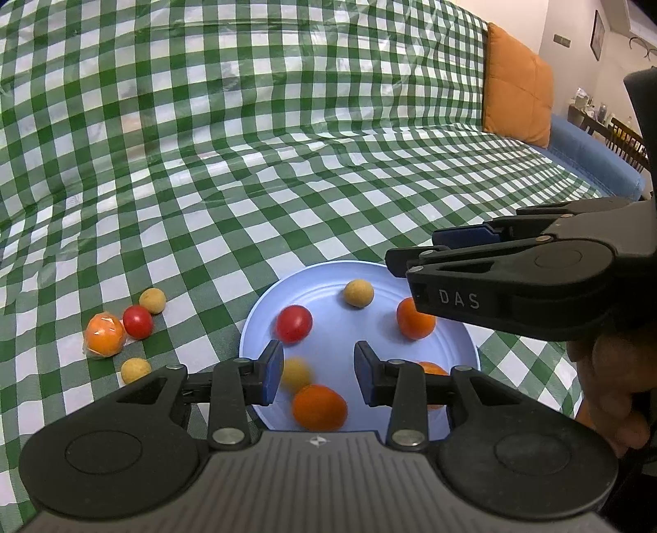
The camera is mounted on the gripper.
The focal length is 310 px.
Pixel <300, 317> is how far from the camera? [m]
0.248 m

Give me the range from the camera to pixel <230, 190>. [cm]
40.8 cm

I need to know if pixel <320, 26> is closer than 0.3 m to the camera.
Nope

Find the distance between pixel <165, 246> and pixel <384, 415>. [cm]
28.9 cm

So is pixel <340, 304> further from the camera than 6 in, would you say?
Yep

